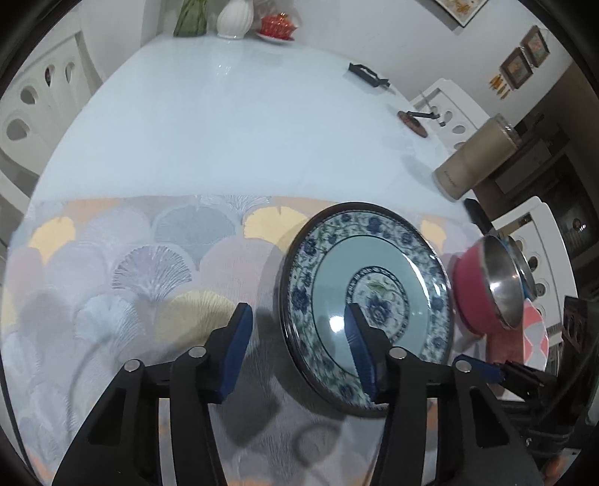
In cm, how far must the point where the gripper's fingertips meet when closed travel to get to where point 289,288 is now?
1.5

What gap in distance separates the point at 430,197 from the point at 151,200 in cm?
36.6

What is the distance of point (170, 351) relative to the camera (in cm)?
11.2

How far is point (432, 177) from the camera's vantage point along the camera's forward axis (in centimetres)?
35.3

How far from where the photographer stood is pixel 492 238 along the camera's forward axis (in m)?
0.200

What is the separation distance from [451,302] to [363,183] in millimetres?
166

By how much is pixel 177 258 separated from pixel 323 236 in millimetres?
106

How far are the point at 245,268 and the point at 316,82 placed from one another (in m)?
0.411

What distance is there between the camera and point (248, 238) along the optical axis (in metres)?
0.161

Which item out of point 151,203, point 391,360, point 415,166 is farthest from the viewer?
point 415,166

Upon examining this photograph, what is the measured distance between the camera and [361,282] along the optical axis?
0.572 feet

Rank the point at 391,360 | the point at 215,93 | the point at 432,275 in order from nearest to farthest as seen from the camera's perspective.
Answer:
the point at 391,360
the point at 432,275
the point at 215,93

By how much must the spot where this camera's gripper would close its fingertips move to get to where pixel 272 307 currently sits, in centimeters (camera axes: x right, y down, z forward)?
(-1.6, 0.3, 1.6)

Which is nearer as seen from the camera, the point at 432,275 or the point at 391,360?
the point at 391,360

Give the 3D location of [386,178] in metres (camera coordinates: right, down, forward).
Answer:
(0.122, -0.098, 0.286)

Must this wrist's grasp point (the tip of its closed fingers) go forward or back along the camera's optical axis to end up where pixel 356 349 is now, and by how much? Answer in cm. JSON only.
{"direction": "back", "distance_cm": 3.8}

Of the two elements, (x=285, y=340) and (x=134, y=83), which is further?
(x=134, y=83)

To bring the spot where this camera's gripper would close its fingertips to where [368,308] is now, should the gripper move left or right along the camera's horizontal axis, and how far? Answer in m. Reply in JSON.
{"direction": "right", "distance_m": 0.056}

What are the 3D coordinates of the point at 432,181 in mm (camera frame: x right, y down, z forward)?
(243, -123, 347)

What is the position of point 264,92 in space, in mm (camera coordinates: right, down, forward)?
(-49, -238, 284)

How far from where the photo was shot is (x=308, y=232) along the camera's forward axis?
0.160 m

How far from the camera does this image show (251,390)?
0.391ft

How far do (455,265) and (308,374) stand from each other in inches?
9.21

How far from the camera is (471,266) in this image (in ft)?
0.621

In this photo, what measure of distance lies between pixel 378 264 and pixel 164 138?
0.792 feet

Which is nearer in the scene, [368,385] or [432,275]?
[368,385]

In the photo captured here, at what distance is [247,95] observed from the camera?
26.7cm
